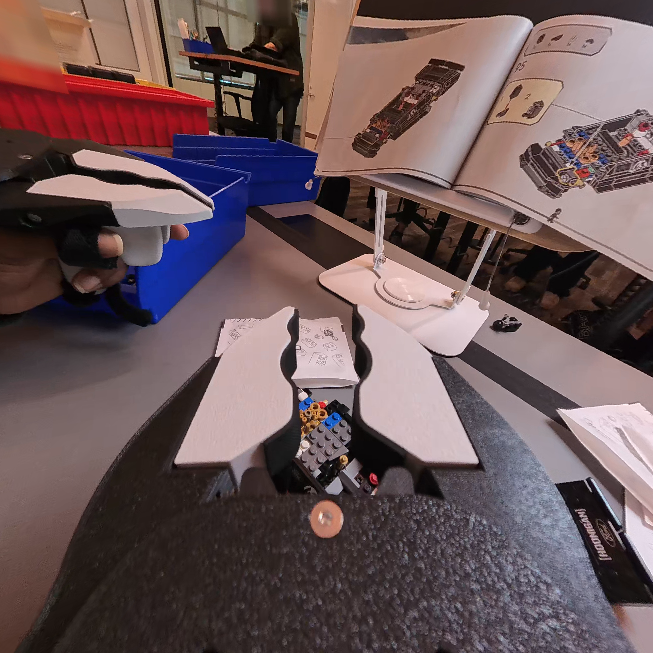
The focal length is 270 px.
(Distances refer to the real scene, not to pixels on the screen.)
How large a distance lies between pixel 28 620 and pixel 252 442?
18.3 centimetres

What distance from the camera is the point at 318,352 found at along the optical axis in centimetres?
28.9

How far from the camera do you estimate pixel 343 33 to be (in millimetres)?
4084

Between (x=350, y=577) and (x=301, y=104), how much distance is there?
21.042ft

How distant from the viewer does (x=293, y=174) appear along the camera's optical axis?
631 mm

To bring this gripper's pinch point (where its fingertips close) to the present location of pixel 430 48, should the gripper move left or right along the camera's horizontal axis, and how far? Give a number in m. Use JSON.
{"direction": "right", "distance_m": 0.096}

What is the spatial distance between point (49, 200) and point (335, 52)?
5888 mm

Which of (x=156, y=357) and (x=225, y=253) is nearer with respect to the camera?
(x=156, y=357)

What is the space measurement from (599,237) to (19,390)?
45.8 cm

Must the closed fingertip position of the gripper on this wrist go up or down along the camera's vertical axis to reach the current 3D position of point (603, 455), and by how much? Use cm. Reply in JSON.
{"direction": "down", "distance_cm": 11.7}

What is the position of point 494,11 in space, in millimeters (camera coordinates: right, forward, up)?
(142, 231, 266)

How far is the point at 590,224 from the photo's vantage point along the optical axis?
7.77 inches

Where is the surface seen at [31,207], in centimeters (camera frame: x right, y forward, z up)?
(-15.4, 14.3, 6.2)

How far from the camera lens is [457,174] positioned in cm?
25.9

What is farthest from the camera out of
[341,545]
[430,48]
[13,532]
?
[430,48]

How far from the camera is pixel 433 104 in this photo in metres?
0.247

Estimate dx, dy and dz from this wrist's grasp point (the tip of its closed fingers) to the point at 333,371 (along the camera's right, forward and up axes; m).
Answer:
(0.007, 0.127, -0.052)

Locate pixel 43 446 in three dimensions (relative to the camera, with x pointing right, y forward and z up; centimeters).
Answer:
(-19.8, 19.1, -8.4)

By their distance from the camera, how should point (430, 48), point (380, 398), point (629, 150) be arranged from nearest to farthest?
point (380, 398) < point (629, 150) < point (430, 48)

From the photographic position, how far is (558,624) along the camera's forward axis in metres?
0.039

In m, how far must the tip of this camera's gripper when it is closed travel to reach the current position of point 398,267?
0.368

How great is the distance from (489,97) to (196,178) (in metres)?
0.426

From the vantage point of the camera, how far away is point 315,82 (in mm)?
4667

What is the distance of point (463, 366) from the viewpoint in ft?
1.032

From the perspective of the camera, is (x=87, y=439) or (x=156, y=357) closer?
(x=87, y=439)

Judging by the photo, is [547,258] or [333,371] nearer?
[333,371]

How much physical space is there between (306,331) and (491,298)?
1.079 ft
